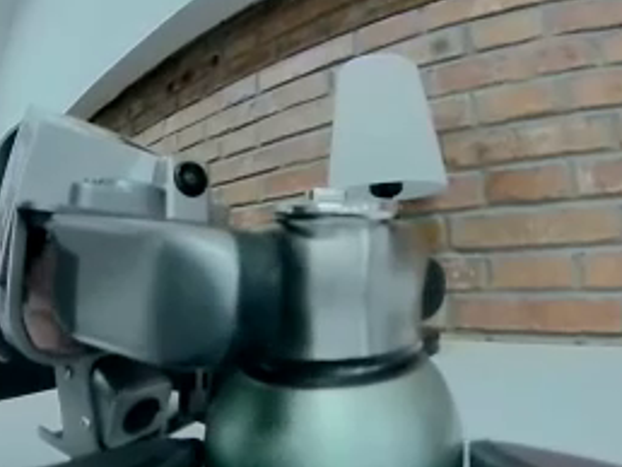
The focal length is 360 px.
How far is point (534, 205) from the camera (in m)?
0.455
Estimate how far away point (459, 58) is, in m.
0.500
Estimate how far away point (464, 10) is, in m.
0.487
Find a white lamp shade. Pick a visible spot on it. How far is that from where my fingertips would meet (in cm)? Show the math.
Where the fingertips would meet: at (301, 434), depth ≈ 10.7 cm
White lamp shade: at (384, 128), depth ≈ 41.5 cm
Ahead = object depth − fingertip depth = 41.5 − 10.7 = 30.8 cm
Right of the fingertips ≈ 7.9 cm
Down from the fingertips ≈ -21.4 cm
Total distance = √(ahead² + right² + down²) = √(30.8² + 7.9² + (-21.4)²) = 38.3 cm
